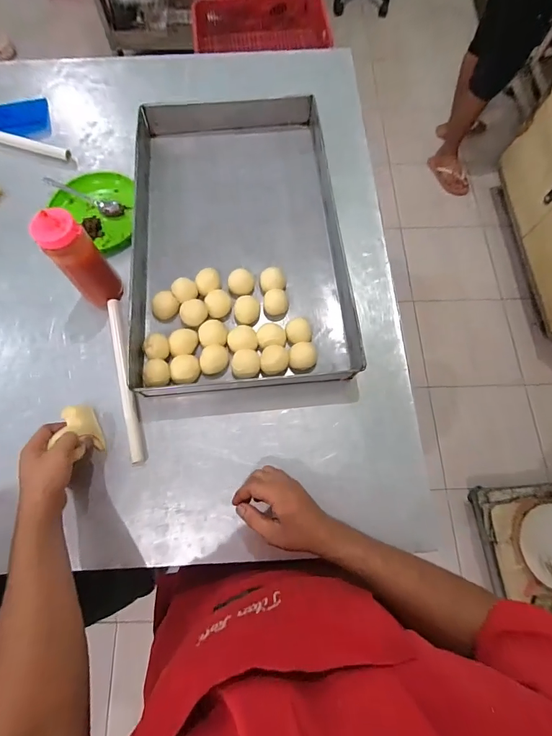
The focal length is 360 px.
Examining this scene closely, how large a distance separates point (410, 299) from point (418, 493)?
1205mm

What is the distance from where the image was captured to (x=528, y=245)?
144.7 cm

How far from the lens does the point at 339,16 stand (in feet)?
6.83

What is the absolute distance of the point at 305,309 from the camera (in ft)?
2.13

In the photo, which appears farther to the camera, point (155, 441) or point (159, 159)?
point (159, 159)

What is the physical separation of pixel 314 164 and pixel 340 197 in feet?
0.29

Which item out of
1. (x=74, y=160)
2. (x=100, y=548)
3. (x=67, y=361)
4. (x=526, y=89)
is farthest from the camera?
(x=526, y=89)

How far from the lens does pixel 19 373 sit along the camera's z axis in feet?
1.97

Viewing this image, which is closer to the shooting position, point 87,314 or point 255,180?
point 87,314

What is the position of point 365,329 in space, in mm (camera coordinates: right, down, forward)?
(156, -67, 636)

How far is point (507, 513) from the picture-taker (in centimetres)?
120.4

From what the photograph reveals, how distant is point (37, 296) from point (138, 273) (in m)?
0.20

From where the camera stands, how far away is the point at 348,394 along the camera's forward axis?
0.60 metres

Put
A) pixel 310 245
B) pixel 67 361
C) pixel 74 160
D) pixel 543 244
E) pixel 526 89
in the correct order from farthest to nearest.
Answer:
pixel 526 89 → pixel 543 244 → pixel 74 160 → pixel 310 245 → pixel 67 361

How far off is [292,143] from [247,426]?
1.949ft

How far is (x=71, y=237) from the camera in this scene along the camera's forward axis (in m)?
0.51

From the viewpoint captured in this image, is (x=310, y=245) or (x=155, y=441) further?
(x=310, y=245)

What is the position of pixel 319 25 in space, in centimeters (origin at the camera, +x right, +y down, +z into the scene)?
(18.9, -148.7, 156.4)

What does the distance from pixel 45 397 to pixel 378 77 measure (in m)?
2.42

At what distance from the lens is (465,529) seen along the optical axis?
4.277ft

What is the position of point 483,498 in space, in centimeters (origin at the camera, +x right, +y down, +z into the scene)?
(69.4, 43.9, 123.7)

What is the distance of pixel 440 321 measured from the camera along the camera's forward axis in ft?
5.10

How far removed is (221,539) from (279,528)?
122 mm
